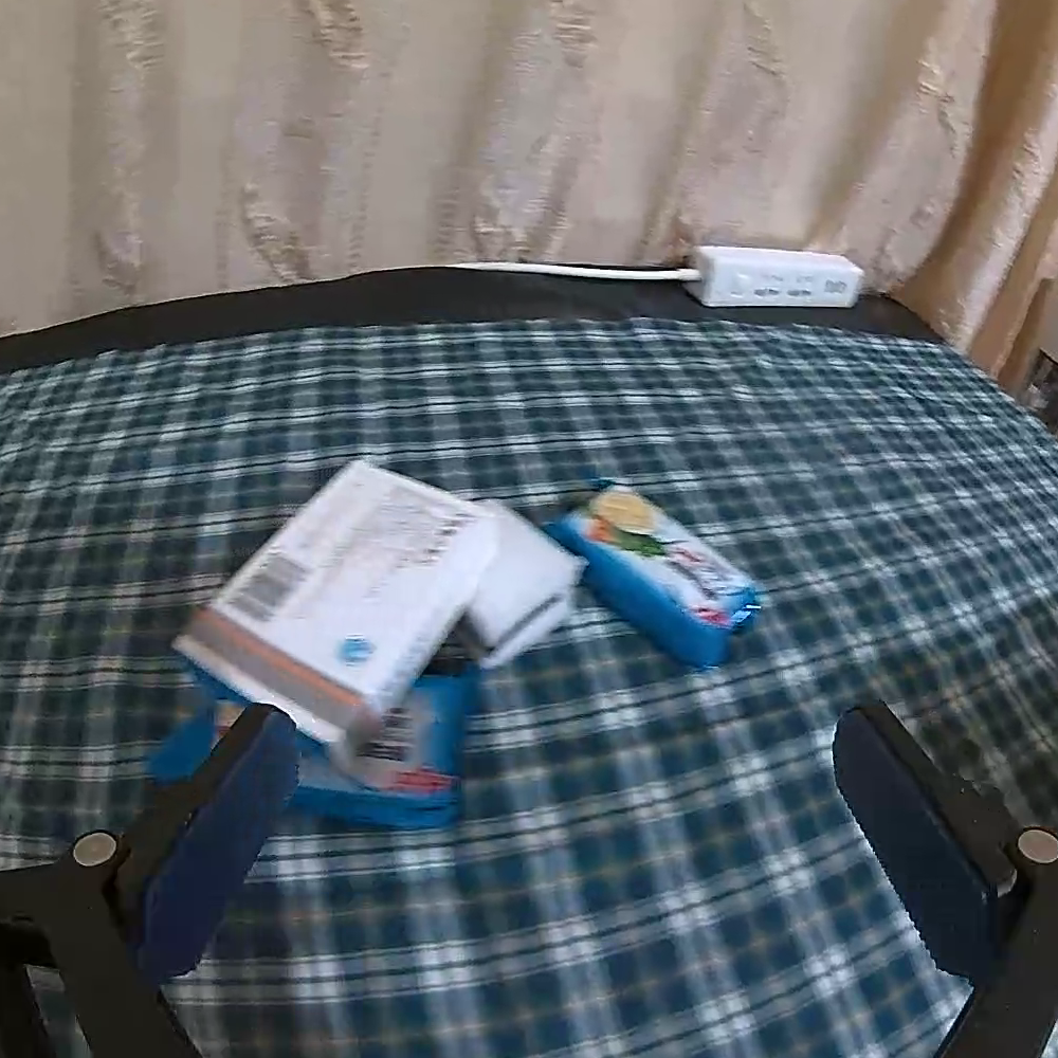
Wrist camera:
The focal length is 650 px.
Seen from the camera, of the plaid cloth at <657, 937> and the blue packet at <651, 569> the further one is the blue packet.
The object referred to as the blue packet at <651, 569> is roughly 8.1 cm long.
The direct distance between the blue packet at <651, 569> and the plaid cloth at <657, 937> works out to 13.6 cm.
